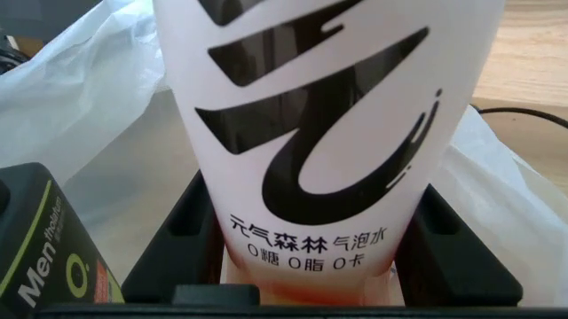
- pixel <341, 201> observed depth: 0.06 metres
- Euclidean pixel <248, 196>–pixel <325, 206>: 0.02 metres
- spatial distance pixel <466, 261> to the bottle at <328, 133>: 0.05 metres
- estimated 3D distance, pixel <452, 260> to pixel <299, 245>: 0.04 metres
- depth at pixel <248, 196>: 0.07 metres
- the bottle at <328, 133> depth from viewpoint: 0.05 metres
